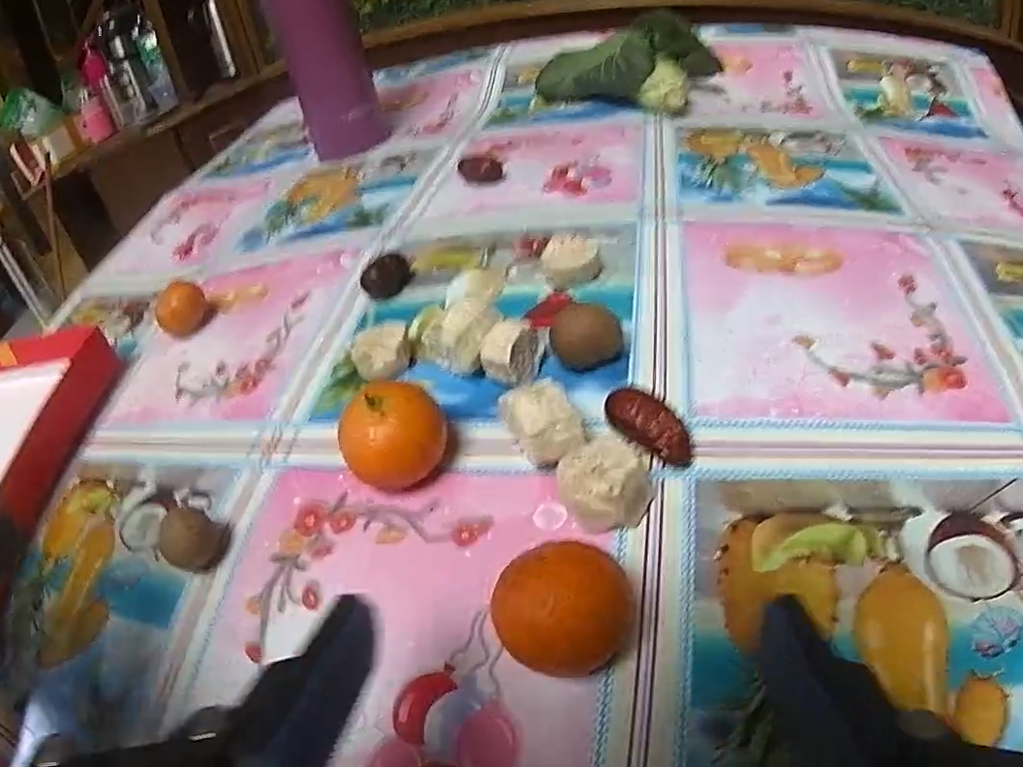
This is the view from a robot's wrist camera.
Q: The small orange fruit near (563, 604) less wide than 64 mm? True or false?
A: True
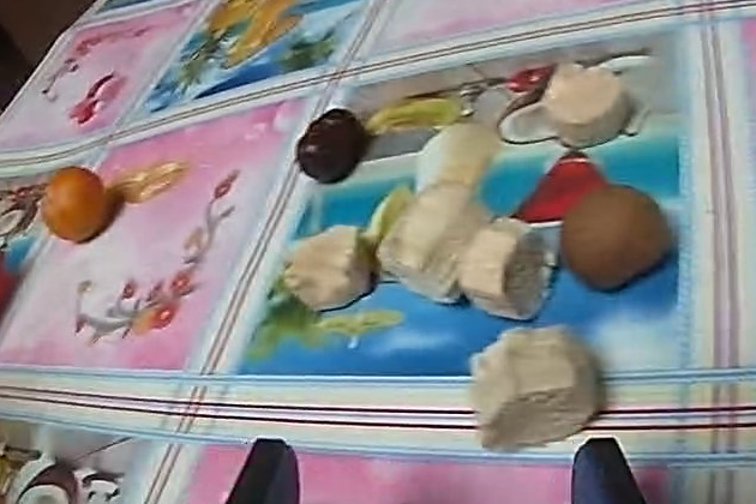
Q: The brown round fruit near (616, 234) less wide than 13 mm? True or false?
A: False
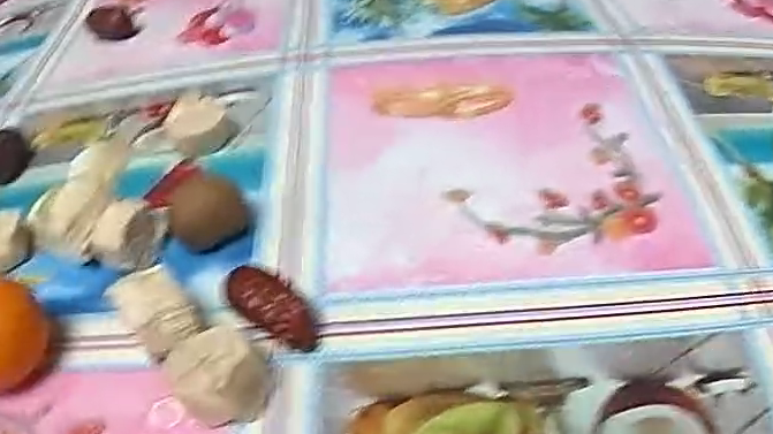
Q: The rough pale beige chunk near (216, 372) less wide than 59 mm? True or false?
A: True
